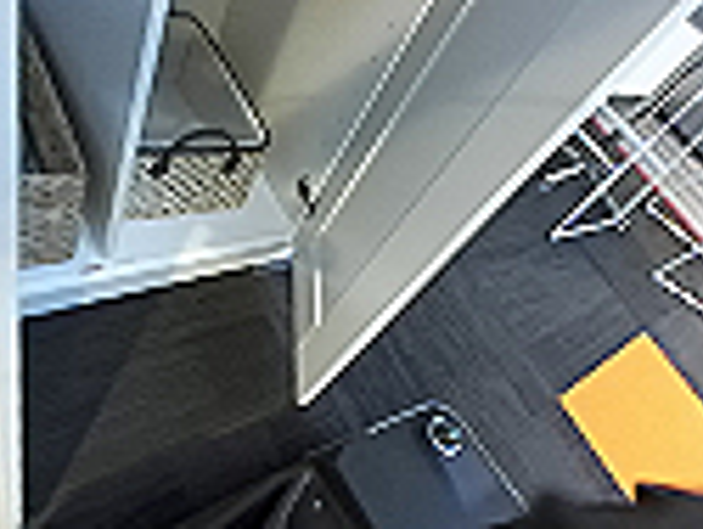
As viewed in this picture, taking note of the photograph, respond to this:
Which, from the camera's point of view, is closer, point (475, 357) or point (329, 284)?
point (329, 284)

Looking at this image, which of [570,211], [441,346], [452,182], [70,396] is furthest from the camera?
[570,211]

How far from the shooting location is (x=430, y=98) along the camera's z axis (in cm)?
70.0

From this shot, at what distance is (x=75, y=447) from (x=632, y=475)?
4.118 ft

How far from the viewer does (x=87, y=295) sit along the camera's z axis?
90.6 centimetres

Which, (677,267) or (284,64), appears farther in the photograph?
(677,267)

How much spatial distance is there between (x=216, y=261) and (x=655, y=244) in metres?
1.956

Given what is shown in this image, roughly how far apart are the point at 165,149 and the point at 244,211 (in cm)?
27.6

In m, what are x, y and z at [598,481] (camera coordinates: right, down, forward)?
(0.604, 0.529, 1.184)

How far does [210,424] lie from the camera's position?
2.915 feet

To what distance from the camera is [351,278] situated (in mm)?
811

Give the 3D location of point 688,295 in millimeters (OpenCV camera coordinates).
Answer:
(1383, 126, 1991)

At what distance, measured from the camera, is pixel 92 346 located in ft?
2.889

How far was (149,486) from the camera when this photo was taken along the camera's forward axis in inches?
31.08

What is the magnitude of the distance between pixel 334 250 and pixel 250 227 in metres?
0.261

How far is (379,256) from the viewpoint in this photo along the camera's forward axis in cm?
73.0

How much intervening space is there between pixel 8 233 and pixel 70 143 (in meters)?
0.603

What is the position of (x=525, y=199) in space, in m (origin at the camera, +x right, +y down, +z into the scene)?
(0.658, -0.244, 1.879)

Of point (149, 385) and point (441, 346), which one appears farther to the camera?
point (441, 346)

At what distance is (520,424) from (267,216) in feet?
2.537

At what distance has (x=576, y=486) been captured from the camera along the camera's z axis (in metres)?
1.177

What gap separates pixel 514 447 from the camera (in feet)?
3.747

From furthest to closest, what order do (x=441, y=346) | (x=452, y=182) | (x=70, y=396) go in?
(x=441, y=346)
(x=70, y=396)
(x=452, y=182)
